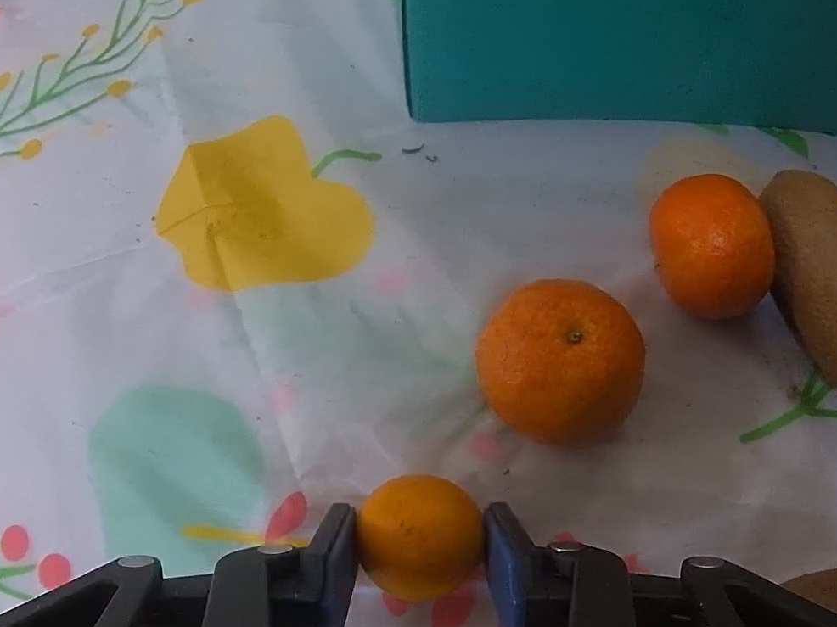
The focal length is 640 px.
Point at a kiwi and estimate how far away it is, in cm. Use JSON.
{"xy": [836, 299], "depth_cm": 15.1}
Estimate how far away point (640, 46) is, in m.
0.186
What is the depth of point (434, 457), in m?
0.173
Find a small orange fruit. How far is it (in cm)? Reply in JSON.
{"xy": [563, 349], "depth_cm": 15.1}
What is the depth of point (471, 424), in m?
0.177
